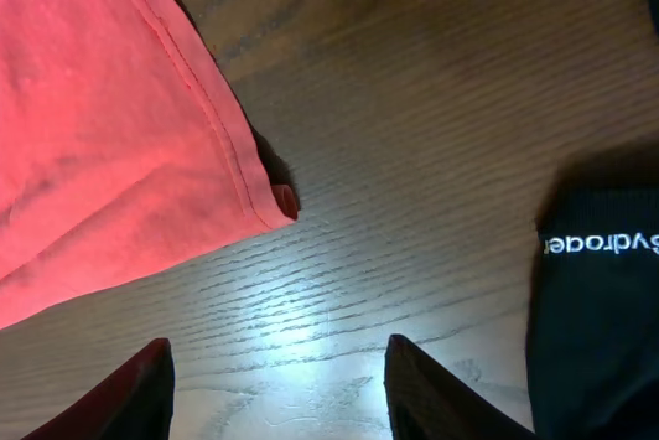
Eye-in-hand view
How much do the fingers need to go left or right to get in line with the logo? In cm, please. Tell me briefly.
14.7 cm right or so.
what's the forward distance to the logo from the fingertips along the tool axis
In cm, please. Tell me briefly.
8.2 cm forward.
